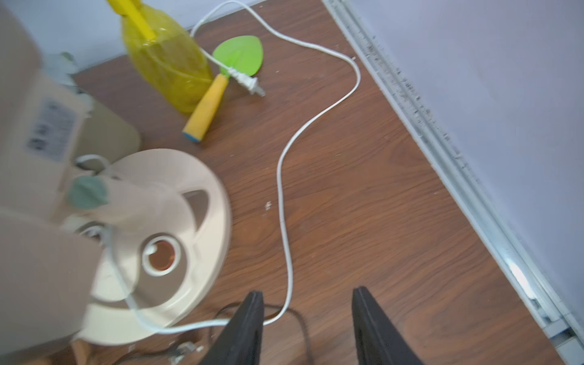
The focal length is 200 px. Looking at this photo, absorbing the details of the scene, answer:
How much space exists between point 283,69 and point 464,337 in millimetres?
411

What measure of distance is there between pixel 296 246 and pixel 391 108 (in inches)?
9.32

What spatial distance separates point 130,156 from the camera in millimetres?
289

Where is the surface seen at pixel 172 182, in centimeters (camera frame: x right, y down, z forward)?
(-16.9, -0.1, 27.2)

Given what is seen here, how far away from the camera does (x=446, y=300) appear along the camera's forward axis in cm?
22.6

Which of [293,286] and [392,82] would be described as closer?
[293,286]

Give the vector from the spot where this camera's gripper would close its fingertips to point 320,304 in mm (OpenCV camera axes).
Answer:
(24, 78, 140)

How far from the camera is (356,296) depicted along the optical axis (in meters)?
0.086

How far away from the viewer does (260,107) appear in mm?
329

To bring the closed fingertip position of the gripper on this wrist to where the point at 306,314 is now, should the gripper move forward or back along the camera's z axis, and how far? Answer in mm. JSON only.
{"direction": "forward", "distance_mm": 138}

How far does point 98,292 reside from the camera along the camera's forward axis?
0.237 metres

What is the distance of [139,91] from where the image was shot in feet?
1.193

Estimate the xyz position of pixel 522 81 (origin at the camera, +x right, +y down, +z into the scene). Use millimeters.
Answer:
(235, -101, 214)

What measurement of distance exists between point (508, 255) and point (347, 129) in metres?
0.248

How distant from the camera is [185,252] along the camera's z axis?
0.244 m

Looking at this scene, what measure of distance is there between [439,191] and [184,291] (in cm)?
33.1

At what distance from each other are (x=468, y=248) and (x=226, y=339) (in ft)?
0.929

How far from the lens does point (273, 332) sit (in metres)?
0.231

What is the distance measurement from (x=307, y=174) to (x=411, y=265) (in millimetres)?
164

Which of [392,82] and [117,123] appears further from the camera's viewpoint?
[392,82]

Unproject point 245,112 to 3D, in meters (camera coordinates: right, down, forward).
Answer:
(-0.086, -0.107, 0.329)

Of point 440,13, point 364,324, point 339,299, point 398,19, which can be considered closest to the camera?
point 364,324

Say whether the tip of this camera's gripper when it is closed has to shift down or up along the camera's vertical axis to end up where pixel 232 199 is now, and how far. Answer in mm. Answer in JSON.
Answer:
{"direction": "up", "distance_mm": 30}

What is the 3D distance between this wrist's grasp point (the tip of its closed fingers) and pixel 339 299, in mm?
164

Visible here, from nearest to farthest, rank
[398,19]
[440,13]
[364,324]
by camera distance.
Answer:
[364,324] < [440,13] < [398,19]

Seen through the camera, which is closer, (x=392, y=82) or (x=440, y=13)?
(x=440, y=13)

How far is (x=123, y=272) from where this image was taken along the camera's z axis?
0.782 feet
